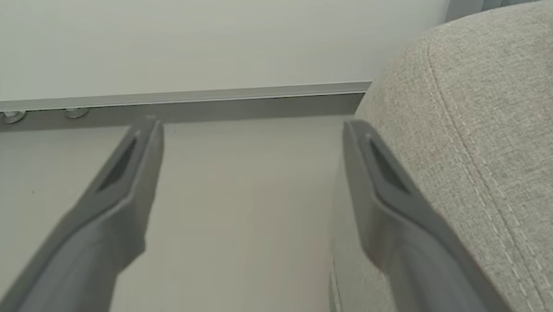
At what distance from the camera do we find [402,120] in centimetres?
26.9

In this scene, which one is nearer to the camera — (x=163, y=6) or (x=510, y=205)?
(x=510, y=205)

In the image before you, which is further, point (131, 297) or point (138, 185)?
point (131, 297)

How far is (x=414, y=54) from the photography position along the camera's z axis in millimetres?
296

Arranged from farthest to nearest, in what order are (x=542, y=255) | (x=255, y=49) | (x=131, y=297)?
(x=255, y=49)
(x=131, y=297)
(x=542, y=255)

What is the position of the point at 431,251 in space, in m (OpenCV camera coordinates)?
(0.025, 0.015, 0.079)

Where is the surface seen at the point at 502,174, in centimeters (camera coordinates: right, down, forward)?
(9.8, 0.7, 20.8)

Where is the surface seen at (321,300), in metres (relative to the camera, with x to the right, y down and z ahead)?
(0.047, 0.154, 0.516)

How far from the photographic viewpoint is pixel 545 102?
8.67 inches

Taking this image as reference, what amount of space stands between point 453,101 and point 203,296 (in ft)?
1.220

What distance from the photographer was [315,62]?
2.010 ft

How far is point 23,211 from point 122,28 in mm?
281

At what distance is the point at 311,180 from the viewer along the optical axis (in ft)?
2.041

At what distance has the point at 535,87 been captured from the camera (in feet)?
0.748

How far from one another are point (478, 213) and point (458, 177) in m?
0.021

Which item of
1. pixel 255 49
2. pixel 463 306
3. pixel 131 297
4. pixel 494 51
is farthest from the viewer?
pixel 255 49

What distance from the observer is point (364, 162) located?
0.097 meters

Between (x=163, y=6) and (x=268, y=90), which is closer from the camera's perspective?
(x=163, y=6)

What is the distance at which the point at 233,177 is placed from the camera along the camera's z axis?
0.628 m

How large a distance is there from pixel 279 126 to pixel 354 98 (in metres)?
0.135

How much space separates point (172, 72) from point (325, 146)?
0.795 ft

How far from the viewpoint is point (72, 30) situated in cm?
54.5

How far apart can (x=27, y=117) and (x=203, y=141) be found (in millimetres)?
309
